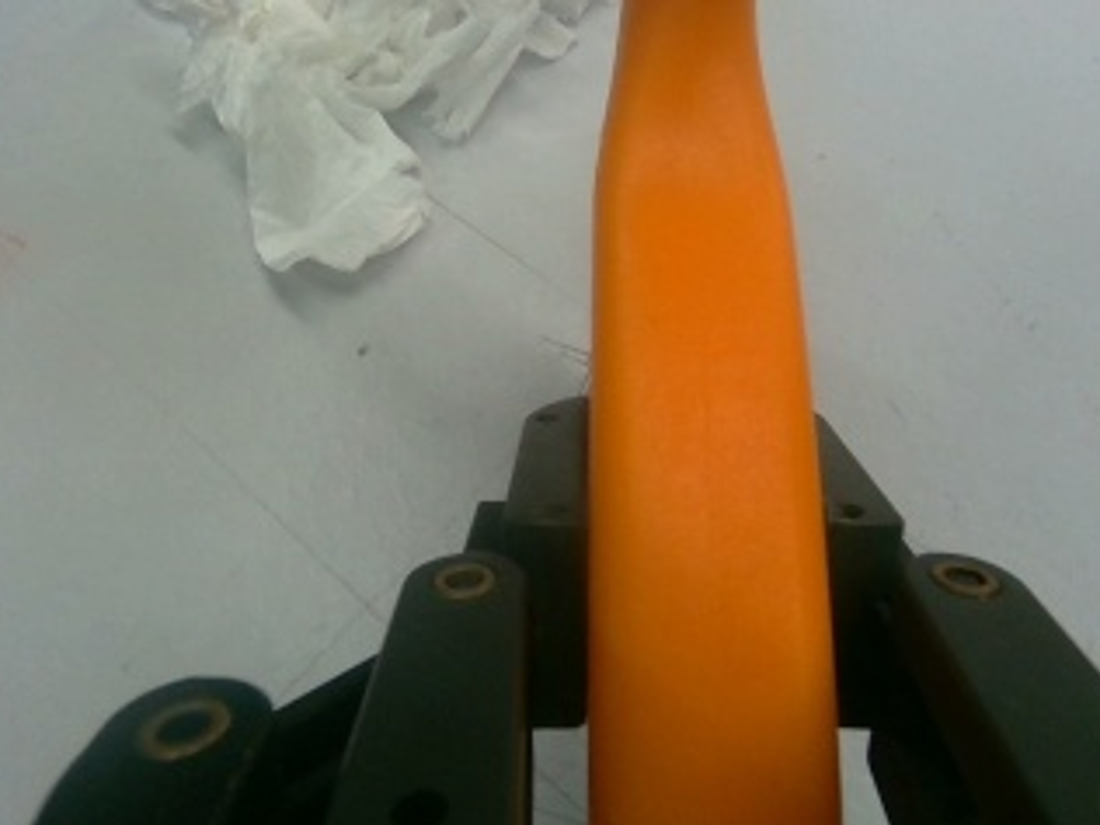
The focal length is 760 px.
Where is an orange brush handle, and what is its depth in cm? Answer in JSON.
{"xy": [711, 635], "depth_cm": 6.9}
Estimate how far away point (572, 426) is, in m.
0.105
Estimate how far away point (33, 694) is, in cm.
16.7
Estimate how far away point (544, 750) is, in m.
0.162
